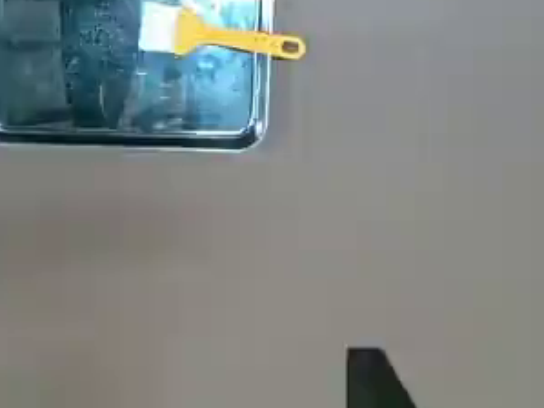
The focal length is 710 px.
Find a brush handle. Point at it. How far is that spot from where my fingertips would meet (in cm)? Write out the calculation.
Where the fingertips would meet: pixel (145, 353), depth: about 15.6 cm
Brush handle: pixel (251, 40), depth: about 62.9 cm
Forward = object depth - fingertip depth = 62.9 - 15.6 = 47.3 cm
Right of the fingertips: about 6.9 cm
Down from the fingertips: about -11.3 cm
Distance = sqrt(forward^2 + right^2 + down^2) = sqrt(47.3^2 + 6.9^2 + (-11.3)^2) = 49.1 cm
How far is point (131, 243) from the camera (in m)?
0.661
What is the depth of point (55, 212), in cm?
65.6
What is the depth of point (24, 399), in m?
0.680
